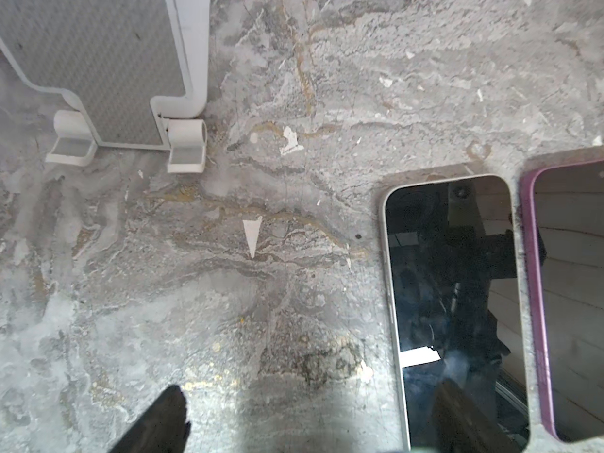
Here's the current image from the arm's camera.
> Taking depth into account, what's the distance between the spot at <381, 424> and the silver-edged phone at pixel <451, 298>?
7.5 cm
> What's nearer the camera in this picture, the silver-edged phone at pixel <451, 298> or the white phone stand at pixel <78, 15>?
the white phone stand
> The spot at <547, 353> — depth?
18.3 cm
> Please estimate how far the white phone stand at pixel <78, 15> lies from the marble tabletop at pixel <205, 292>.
11.7 cm
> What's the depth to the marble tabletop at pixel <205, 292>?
16.9 cm
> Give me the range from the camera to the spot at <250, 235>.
17.0 cm
